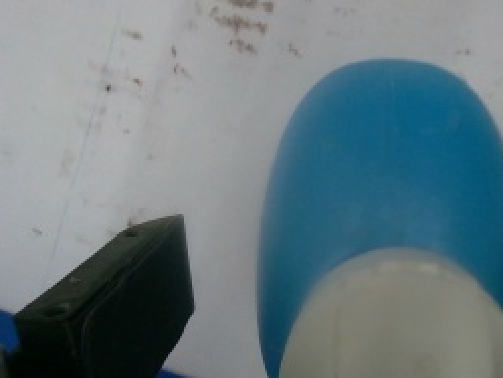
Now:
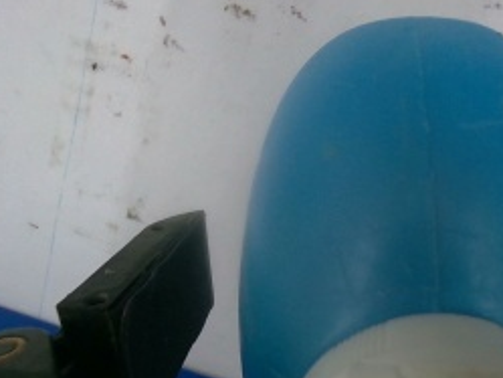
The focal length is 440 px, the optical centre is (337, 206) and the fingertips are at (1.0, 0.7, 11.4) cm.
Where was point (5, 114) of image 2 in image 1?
[20, 127]
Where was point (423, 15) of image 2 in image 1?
[398, 56]
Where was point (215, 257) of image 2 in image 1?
[196, 261]
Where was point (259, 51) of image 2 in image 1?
[258, 81]
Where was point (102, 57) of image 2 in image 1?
[115, 80]
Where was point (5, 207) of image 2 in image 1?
[11, 213]
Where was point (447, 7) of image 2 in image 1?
[424, 51]
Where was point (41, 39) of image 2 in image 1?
[61, 62]
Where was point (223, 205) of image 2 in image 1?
[217, 217]
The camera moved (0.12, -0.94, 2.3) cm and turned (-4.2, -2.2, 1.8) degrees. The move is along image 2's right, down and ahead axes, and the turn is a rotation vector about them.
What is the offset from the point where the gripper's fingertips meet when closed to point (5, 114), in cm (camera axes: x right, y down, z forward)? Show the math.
Match in image 1: (20, 127)
Lens distortion: small
With the camera's turn undone = (20, 127) rotated by (4.2, 2.2, -1.8) degrees = (38, 105)
Disparity in x = 38 - 5 = 33 px
Pixels from centre = 38 - 337 = -299 px
Depth = (focal length * move right - pixels from centre * move ahead) / disparity = (440 * 0.12 - (-299) * 2.3) / 33 = (52.8 - (-687.7)) / 33 = 740.5 / 33 = 22.4 cm
Right of the camera ~ -17.1 cm
Down from the camera ~ -4.8 cm
Offset = (right, down, depth) - fingertips = (-17.1, -4.8, 22.4) - (1.0, 0.7, 11.4) = (-18.1, -5.5, 11.0) cm
If I closed now, would that point be between the fingertips? no
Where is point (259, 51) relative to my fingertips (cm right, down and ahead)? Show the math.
Match in image 1: (258, 81)
Lens distortion: small
With the camera's turn undone = (258, 81) rotated by (4.2, 2.2, -1.8) degrees = (269, 49)
Disparity in x = 269 - 259 = 10 px
Pixels from centre = 269 - 337 = -68 px
Depth = (focal length * move right - pixels from centre * move ahead) / disparity = (440 * 0.12 - (-68) * 2.3) / 10 = (52.8 - (-156.4)) / 10 = 209.2 / 10 = 20.9 cm
Right of the camera = (x - centre x) * depth / focal length = (259 - 337) * 20.9 / 440 = -3.7 cm
Down from the camera = (y - centre y) * depth / focal length = (51 - 206) * 20.9 / 440 = -7.4 cm
Offset = (right, down, depth) - fingertips = (-3.7, -7.4, 20.9) - (1.0, 0.7, 11.4) = (-4.7, -8.1, 9.5) cm
If I closed now, would that point be between the fingertips? no
